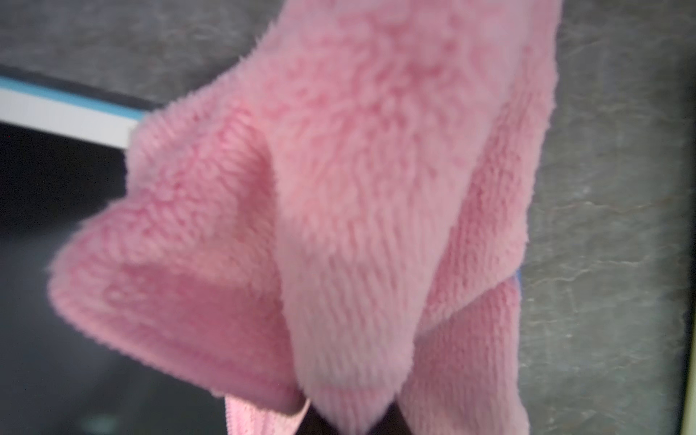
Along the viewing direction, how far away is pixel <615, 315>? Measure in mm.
106 millimeters
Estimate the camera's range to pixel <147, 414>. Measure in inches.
4.0 inches
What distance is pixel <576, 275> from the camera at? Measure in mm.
99 millimeters
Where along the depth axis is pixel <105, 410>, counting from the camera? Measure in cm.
9.8 centimeters
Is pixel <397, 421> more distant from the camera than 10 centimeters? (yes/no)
no
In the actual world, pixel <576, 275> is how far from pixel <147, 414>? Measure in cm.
18.3 centimeters
